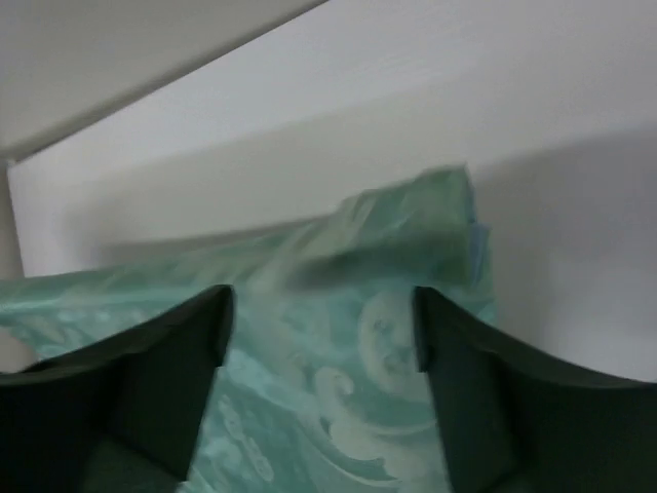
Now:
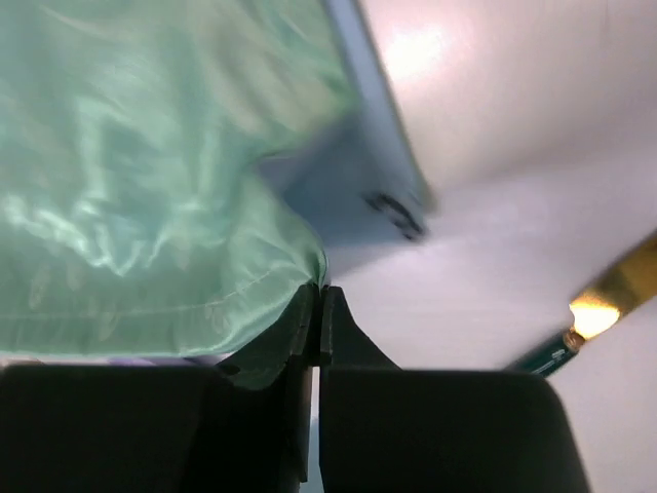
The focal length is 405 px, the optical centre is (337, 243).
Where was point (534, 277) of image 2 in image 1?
out of view
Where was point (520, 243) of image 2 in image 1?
out of view
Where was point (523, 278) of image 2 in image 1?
out of view
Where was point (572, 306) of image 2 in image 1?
out of view
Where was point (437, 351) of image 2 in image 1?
out of view
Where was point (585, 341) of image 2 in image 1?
out of view
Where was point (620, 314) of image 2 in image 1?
out of view
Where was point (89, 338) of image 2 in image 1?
out of view
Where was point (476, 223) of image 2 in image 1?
out of view
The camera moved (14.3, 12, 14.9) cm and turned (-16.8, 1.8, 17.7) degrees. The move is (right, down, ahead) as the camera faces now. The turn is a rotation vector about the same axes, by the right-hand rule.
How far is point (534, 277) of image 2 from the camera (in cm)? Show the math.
Match in image 1: out of view, so can't triangulate
Depth by eye ≈ 16.5 cm
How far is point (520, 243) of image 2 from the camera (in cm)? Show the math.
Match in image 1: out of view, so can't triangulate
Depth by eye ≈ 16.0 cm
